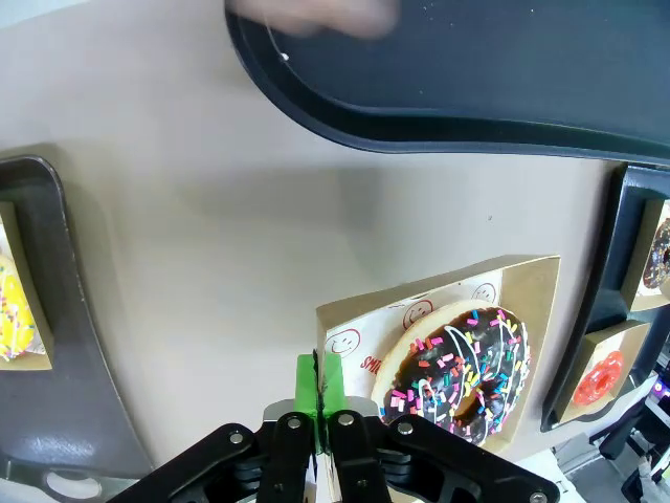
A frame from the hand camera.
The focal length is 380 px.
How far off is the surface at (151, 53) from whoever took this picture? 212 mm
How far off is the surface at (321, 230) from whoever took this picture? 289 mm
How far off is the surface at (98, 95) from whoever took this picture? 214 mm
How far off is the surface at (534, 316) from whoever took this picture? 187 mm
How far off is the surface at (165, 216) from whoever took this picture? 258 mm
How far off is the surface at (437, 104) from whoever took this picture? 258 mm
